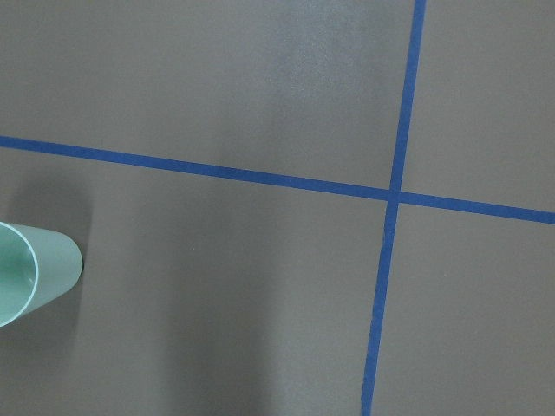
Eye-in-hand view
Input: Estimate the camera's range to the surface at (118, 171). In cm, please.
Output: That's 36.4 cm.
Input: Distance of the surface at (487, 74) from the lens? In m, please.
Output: Close to 0.358 m.
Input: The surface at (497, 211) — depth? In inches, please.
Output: Depth: 13.9 in.
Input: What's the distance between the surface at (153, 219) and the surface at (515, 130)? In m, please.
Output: Roughly 0.333 m in a straight line.
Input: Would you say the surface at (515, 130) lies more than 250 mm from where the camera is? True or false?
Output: True
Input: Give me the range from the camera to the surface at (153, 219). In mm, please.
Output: Approximately 361 mm.
